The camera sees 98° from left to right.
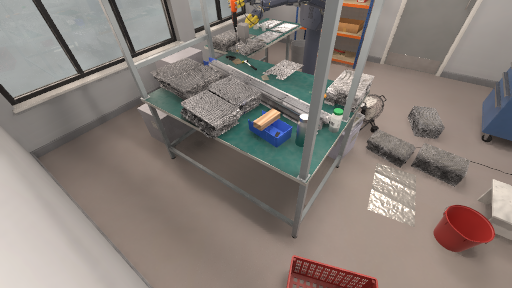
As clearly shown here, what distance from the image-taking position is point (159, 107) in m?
1.82

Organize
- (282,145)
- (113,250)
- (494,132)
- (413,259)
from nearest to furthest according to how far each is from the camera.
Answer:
(282,145), (113,250), (413,259), (494,132)

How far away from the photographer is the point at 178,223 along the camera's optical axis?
1.92m

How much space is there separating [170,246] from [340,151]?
1705 millimetres

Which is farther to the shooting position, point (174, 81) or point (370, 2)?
point (370, 2)

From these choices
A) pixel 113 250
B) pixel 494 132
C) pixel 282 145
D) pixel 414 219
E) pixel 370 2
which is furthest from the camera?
pixel 370 2

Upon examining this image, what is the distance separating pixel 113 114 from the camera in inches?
120.36

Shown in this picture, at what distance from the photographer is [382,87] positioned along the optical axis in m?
3.39

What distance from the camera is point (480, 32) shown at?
9.950 feet

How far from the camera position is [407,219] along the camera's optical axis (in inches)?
73.82

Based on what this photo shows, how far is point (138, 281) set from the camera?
1318mm

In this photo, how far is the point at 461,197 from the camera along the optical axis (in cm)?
200.5

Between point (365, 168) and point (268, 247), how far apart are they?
127.6 centimetres

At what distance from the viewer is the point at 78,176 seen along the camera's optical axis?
234.3 centimetres

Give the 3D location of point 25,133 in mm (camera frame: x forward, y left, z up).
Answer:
(2397, 2463, 112)

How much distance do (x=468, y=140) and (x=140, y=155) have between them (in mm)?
3693

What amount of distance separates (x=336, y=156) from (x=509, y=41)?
2930 millimetres

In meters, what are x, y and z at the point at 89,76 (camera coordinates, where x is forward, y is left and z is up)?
(2.722, 2.021, 0.819)

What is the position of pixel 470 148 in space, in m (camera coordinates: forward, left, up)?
(2.429, -2.323, -0.049)

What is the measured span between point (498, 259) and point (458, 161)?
0.82 meters

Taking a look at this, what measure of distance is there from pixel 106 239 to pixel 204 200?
2.601ft

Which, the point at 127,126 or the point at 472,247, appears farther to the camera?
the point at 127,126

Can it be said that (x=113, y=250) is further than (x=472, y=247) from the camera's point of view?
No
